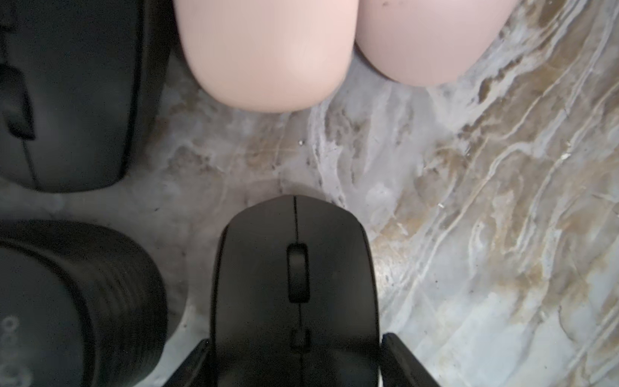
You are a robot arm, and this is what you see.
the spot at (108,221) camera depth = 8.8 cm
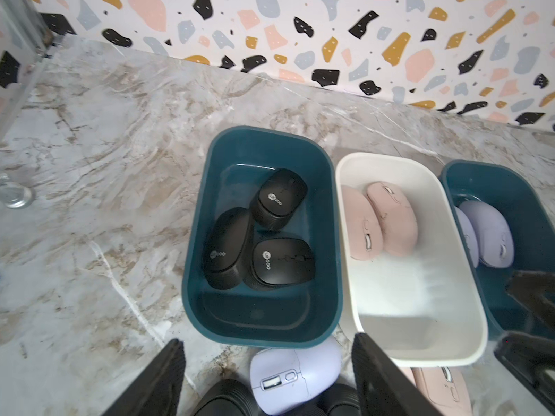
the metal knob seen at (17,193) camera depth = 25.9 cm
